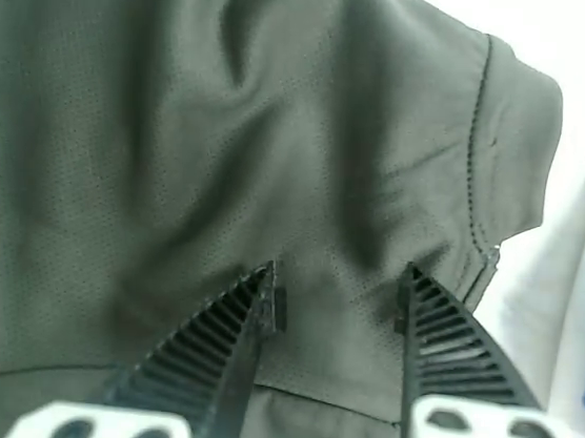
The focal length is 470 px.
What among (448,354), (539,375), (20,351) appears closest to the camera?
(448,354)

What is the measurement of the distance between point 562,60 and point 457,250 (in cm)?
8.4

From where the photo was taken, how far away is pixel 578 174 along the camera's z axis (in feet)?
0.54

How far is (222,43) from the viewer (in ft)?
0.45

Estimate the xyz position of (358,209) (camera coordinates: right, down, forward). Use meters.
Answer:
(0.019, -0.003, 0.139)

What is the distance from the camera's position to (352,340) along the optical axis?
5.46 inches

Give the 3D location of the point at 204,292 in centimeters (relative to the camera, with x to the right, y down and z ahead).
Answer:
(-2.4, 2.1, 13.4)

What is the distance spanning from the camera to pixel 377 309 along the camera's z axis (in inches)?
5.46

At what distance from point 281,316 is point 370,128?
0.06 m

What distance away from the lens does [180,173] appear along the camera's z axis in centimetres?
13.4

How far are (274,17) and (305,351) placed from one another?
0.10m

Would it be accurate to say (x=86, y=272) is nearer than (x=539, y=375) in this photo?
Yes

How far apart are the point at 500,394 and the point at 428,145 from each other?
77mm

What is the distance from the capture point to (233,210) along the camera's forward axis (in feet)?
0.45

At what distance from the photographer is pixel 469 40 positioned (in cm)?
14.2

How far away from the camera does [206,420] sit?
81 millimetres

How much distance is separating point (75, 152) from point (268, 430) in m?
0.09

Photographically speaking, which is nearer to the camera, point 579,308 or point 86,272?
point 86,272

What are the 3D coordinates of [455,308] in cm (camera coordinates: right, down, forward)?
(3.7, 2.1, 10.8)

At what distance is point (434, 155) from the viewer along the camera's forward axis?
13.9 centimetres

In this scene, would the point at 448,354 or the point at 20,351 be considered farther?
the point at 20,351

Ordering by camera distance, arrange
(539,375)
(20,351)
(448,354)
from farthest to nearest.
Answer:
(539,375) → (20,351) → (448,354)
